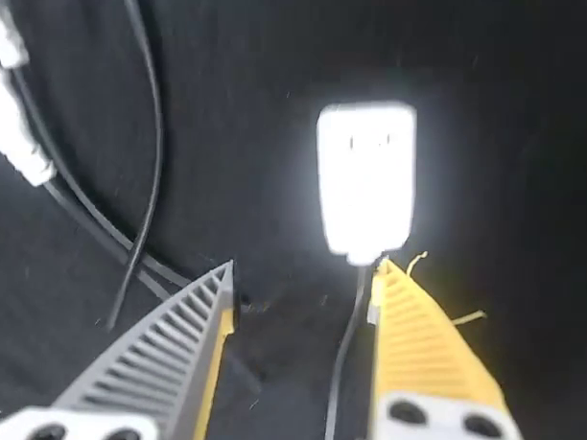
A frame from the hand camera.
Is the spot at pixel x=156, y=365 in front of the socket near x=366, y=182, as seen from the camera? yes
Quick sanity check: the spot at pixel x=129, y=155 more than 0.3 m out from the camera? no
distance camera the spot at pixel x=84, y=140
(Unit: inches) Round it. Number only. 6
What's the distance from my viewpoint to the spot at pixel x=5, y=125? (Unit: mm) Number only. 140
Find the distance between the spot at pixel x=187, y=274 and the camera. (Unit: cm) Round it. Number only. 18
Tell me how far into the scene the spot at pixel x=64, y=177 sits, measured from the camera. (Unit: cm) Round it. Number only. 16
